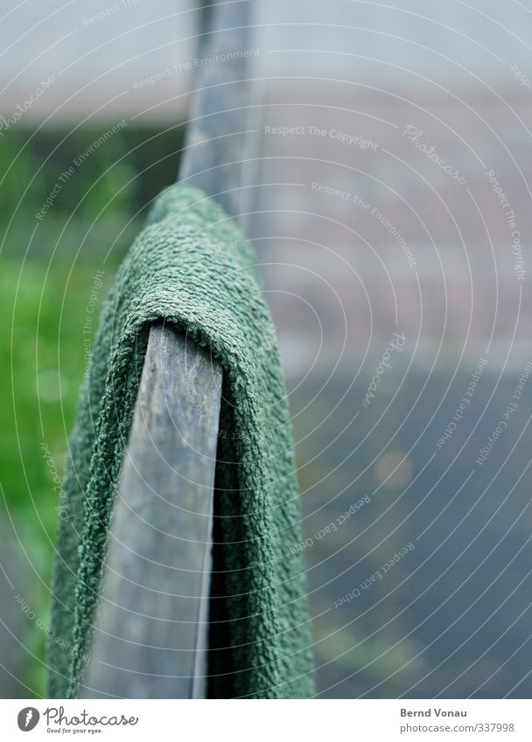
* **the diagonal wooden beam at (161, 531) width, estimated:** 5.1 cm
* **lens-to-diagonal wooden beam at (161, 531) distance:** 64.0 cm
